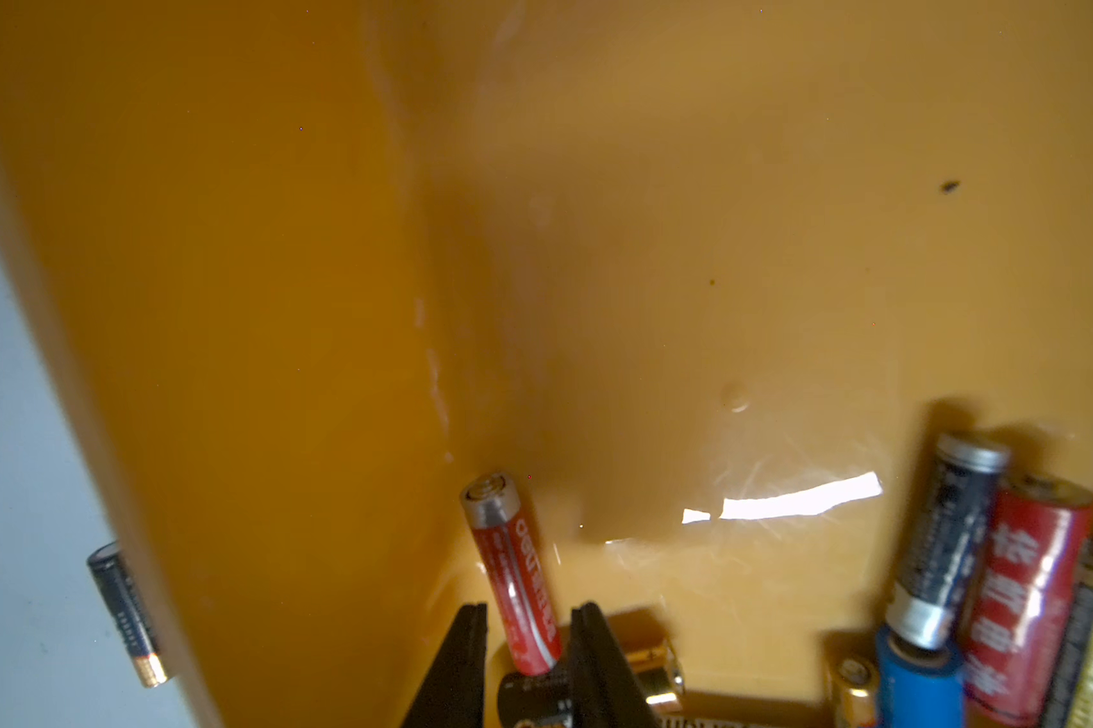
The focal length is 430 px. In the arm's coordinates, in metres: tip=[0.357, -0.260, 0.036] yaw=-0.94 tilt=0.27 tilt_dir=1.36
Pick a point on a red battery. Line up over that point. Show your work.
Red battery: pixel (510, 566)
Spot straight below the gripper: (540, 581)
Offset right in the image ≈ -0.006 m
Offset up in the image ≈ 0.005 m
Image right, in the arm's axes = (cos(yaw), sin(yaw)) = (cos(-0.94), sin(-0.94)) = (0.590, -0.808)
Image up, in the arm's axes = (-sin(yaw), cos(yaw)) = (0.808, 0.590)
Move = offset right × image right + offset up × image up = -0.006 × (0.590, -0.808) + 0.005 × (0.808, 0.590) = (0.001, 0.008) m
New position = tip + move = (0.357, -0.260) + (0.001, 0.008) = (0.358, -0.252) m
Length of the move = √(0.001² + 0.008²) = 0.008 m
Lined up to begin with (within 0.02 m)? 0.008 < 0.02, so yes
